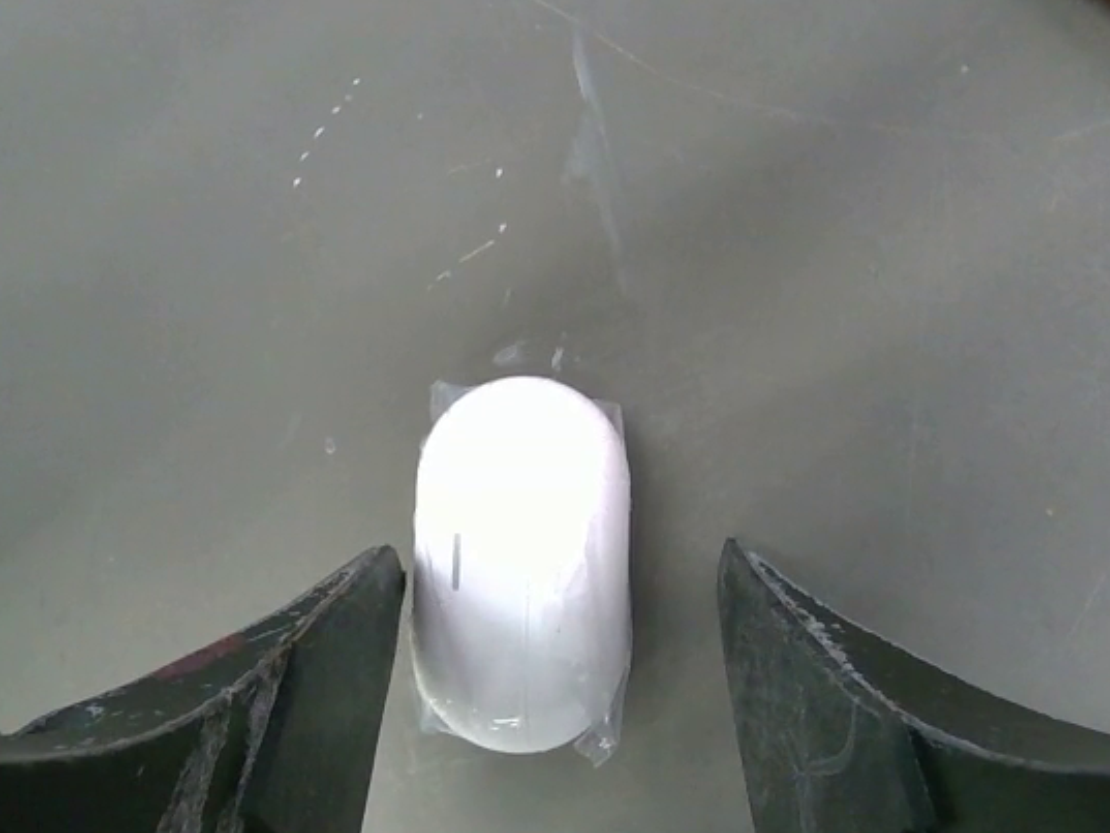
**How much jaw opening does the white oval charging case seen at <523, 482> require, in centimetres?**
Approximately 3.6 centimeters.

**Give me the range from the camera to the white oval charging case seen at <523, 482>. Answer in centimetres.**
The white oval charging case seen at <523, 482> sits about 13.2 centimeters away.

